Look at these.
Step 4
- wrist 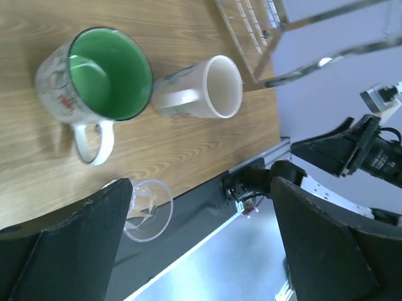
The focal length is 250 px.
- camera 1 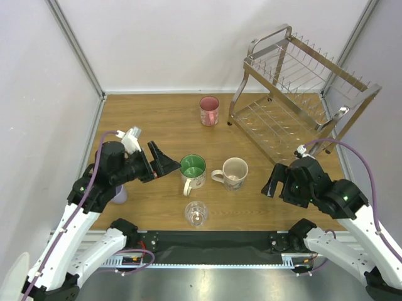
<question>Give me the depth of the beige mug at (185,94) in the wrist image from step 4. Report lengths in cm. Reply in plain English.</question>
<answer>The beige mug at (185,94) in the wrist image from step 4 sits 32.5 cm from the camera.</answer>
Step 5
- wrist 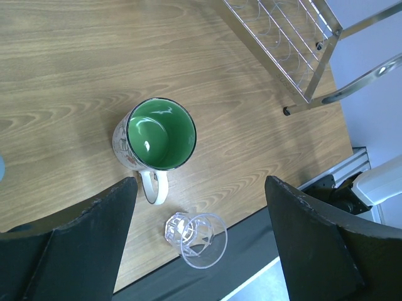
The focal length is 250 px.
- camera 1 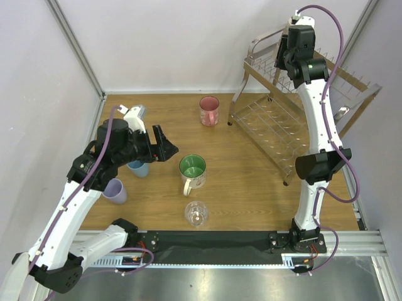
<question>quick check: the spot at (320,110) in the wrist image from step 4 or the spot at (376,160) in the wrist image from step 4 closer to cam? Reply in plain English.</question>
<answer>Between the spot at (320,110) in the wrist image from step 4 and the spot at (376,160) in the wrist image from step 4, the one closer to the camera is the spot at (376,160) in the wrist image from step 4.</answer>
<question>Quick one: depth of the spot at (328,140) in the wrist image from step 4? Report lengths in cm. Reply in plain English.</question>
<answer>The camera is separated from the spot at (328,140) in the wrist image from step 4 by 37.7 cm.</answer>
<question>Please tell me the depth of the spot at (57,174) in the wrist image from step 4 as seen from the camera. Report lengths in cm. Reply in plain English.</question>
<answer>The picture puts the spot at (57,174) in the wrist image from step 4 at a depth of 32.2 cm.</answer>
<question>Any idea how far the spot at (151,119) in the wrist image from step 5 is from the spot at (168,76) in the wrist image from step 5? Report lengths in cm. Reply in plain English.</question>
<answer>The distance of the spot at (151,119) in the wrist image from step 5 from the spot at (168,76) in the wrist image from step 5 is about 10.1 cm.</answer>
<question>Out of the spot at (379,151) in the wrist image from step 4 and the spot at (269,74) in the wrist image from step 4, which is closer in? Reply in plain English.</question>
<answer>Of the spot at (379,151) in the wrist image from step 4 and the spot at (269,74) in the wrist image from step 4, the camera is closer to the spot at (379,151) in the wrist image from step 4.</answer>
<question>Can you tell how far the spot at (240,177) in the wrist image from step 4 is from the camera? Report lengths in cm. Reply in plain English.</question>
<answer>The distance between the lens and the spot at (240,177) in the wrist image from step 4 is 62.2 cm.</answer>
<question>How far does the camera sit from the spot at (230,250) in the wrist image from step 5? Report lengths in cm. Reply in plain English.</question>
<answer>From where the picture was taken, the spot at (230,250) in the wrist image from step 5 is about 49.4 cm away.</answer>
